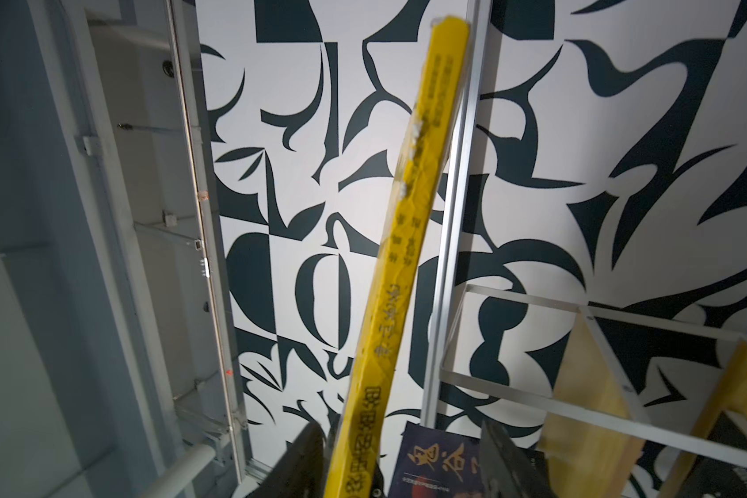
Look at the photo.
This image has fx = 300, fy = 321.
[request] Describe the move, relative to the hand, that would put the fingertips at the yellow book.
[reply] right by 8 mm, then up by 78 mm, then forward by 34 mm
